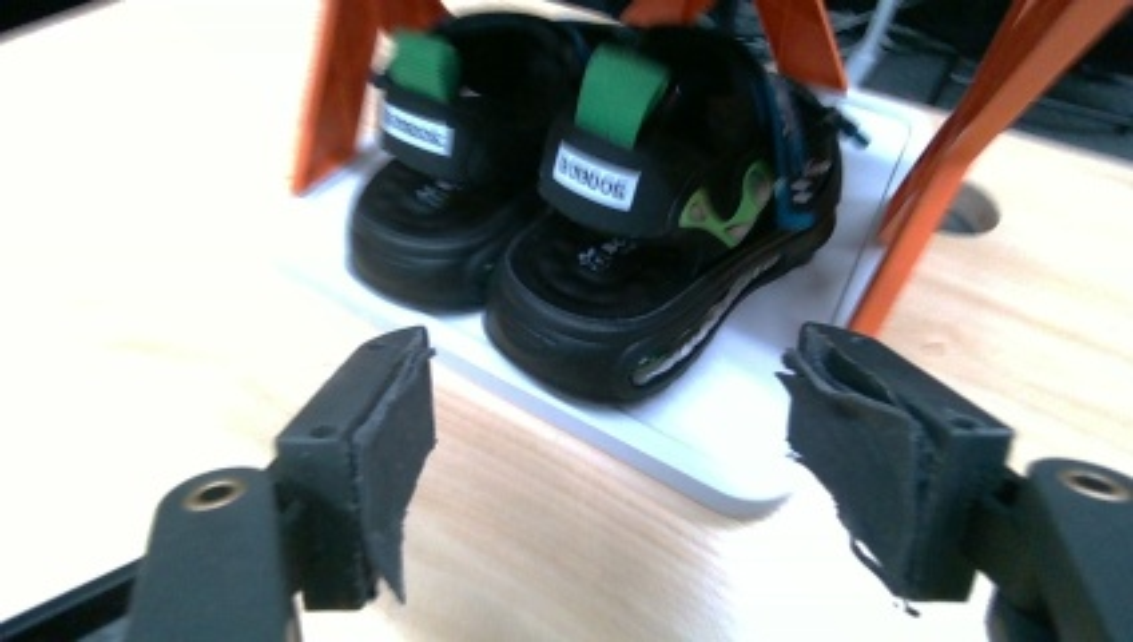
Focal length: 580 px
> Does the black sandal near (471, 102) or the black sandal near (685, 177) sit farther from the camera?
The black sandal near (471, 102) is the more distant one.
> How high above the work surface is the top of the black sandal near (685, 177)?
Its top is 4.1 in up.
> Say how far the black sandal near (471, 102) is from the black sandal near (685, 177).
It comes to 3.1 in.
